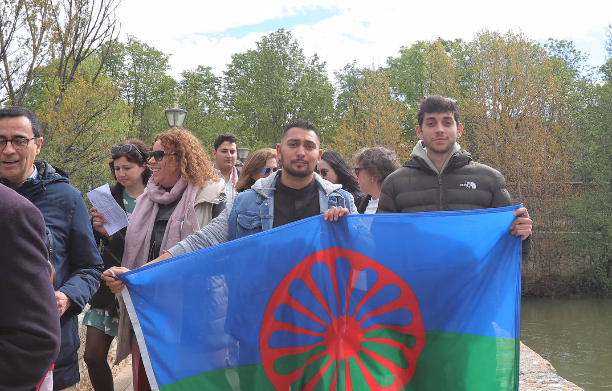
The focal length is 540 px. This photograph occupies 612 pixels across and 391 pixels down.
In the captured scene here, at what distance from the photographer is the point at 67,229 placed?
2734 mm

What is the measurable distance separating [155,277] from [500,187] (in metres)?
2.24

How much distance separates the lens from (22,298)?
53.4 inches

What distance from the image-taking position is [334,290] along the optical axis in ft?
9.72

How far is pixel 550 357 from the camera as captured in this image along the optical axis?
18.2 metres

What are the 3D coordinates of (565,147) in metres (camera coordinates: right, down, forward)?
(15.84, -2.94, 32.97)

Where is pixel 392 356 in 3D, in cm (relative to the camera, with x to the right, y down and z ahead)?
(47, 87, 290)

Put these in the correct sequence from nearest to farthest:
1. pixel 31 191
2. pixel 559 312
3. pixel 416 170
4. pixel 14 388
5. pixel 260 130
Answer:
pixel 14 388
pixel 31 191
pixel 416 170
pixel 559 312
pixel 260 130

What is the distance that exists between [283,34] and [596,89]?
2094cm

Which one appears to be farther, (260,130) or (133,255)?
(260,130)

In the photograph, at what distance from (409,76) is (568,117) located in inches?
464

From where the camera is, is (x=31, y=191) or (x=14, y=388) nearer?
(x=14, y=388)

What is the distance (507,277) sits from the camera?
10.0 ft

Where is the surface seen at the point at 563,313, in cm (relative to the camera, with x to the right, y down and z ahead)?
(1186, 544, 2486)

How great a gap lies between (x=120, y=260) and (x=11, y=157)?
143 centimetres

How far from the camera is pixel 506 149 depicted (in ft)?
105

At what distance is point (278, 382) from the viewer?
9.27 ft

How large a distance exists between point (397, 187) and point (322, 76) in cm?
3405

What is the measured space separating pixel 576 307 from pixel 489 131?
1145 cm

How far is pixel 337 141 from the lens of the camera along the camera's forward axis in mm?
33500

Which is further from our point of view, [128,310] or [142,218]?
[142,218]

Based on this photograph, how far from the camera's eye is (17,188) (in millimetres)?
2656

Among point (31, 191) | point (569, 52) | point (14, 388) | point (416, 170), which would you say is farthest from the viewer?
point (569, 52)
